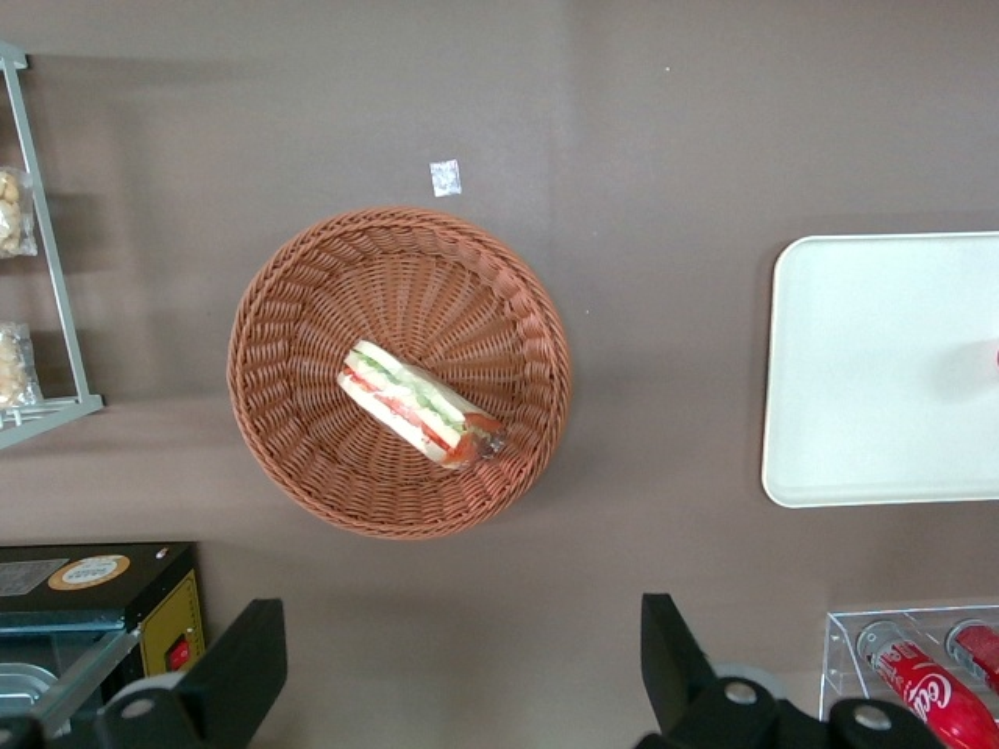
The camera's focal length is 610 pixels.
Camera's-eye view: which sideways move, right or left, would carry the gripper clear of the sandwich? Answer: right
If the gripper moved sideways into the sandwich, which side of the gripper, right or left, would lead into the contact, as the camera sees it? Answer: left
